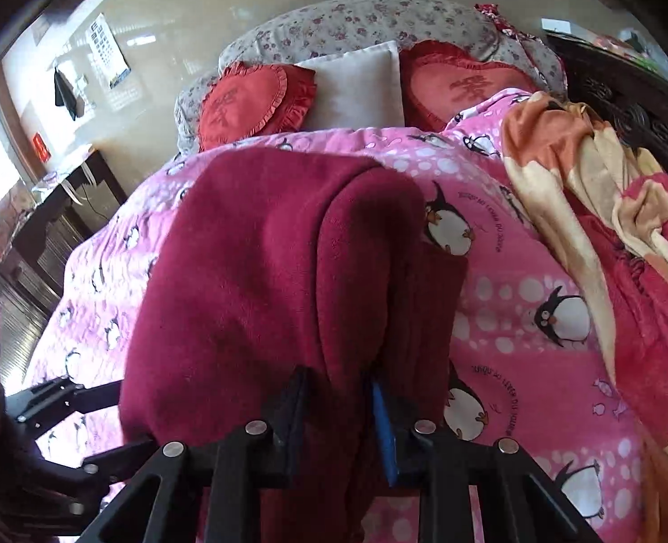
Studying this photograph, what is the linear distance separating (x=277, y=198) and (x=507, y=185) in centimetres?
23.7

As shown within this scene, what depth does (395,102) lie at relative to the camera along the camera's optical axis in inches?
23.33

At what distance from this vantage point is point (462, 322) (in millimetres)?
174

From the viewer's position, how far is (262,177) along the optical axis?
0.175 m

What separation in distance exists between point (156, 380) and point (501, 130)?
15.91 inches

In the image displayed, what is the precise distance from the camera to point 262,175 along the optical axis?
0.580 feet

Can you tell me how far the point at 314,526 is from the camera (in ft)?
0.248

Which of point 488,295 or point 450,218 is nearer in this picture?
point 488,295

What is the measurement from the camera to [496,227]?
0.575 ft

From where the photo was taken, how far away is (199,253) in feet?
0.514

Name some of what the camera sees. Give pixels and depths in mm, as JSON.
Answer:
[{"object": "white pillow", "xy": [355, 90], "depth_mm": 566}, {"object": "garment", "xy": [261, 274], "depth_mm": 136}]

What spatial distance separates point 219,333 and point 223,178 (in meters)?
0.121

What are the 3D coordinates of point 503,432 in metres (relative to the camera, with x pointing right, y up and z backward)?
(0.109, -0.098, -0.129)

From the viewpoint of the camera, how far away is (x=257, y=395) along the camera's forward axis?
10.9 cm

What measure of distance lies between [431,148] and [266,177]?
0.161 metres

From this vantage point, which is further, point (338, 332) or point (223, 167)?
point (223, 167)

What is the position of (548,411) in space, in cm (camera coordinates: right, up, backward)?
(14.5, -8.7, -12.5)

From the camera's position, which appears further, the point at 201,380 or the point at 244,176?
the point at 244,176
